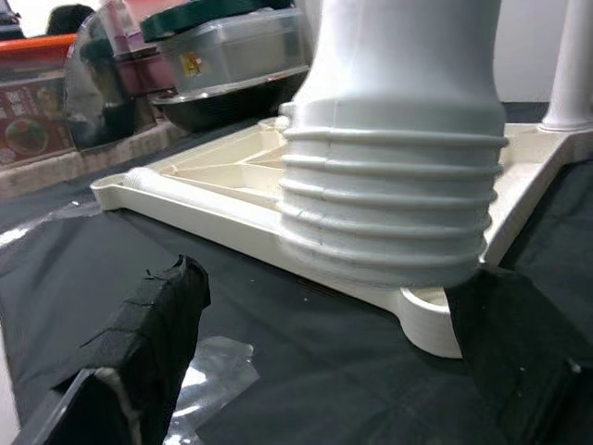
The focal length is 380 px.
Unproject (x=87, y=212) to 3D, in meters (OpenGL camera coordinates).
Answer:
(-0.279, 0.012, -0.498)

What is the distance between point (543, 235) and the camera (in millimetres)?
285

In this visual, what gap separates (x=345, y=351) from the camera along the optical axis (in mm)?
215

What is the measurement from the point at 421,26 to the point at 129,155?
41.76 inches

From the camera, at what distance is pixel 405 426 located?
168 mm

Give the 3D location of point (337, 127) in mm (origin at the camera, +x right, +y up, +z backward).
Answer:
(7, 18, -72)

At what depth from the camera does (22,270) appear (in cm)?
38.2

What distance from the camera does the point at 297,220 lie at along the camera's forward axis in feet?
0.259

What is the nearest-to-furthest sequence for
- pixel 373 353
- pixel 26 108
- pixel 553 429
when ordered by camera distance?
pixel 553 429
pixel 373 353
pixel 26 108

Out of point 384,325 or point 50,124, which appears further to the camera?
point 50,124

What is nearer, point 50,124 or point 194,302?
point 194,302

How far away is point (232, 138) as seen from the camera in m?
0.603

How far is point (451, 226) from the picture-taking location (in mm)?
67

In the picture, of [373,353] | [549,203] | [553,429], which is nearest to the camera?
[553,429]

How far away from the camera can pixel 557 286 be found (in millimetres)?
233

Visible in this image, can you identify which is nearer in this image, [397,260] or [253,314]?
[397,260]

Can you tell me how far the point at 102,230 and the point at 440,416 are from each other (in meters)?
0.402

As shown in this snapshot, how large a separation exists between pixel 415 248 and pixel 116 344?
0.054 metres

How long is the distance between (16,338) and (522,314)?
337 millimetres

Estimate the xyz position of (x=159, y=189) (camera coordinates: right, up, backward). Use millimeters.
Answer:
(-155, 36, -422)

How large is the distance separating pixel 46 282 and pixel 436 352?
1.126 ft

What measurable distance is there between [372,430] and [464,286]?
0.376ft

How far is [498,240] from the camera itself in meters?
0.244
